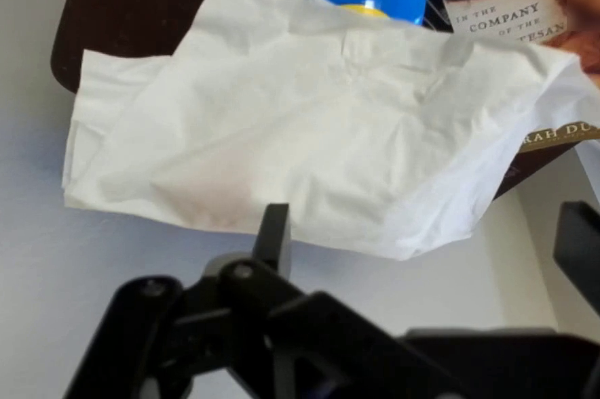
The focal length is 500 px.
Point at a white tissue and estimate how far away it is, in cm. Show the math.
Pixel: (316, 106)
Edge pixels: (321, 244), (363, 16)
Size in pixels = √((363 − 321)² + (244 − 16)²) = 232 px
Physical size ≈ 8.6 cm
Distance = focal length × physical size / size in pixels = 500 × 8.6 / 232 = 18.5 cm
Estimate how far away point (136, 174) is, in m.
0.169
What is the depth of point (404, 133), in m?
0.175
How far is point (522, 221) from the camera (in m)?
1.436
